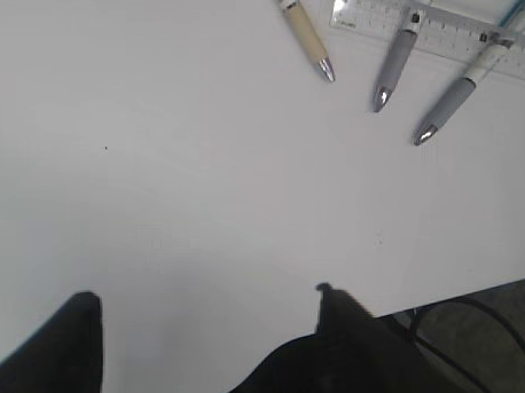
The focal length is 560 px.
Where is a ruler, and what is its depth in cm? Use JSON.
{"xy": [366, 12], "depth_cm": 36.9}
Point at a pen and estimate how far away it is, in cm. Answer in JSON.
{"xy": [297, 13], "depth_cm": 35.2}
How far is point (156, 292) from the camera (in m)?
0.353
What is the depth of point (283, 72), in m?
0.362
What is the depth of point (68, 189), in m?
0.340
